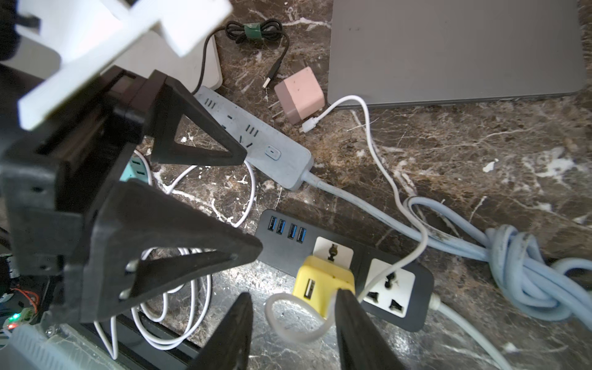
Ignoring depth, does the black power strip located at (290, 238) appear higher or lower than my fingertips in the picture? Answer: Higher
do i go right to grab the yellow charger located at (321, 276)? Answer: Yes
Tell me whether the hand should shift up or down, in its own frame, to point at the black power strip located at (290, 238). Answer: down
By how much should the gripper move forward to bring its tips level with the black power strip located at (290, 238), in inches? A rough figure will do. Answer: 4
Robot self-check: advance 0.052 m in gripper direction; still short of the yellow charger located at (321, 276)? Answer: No
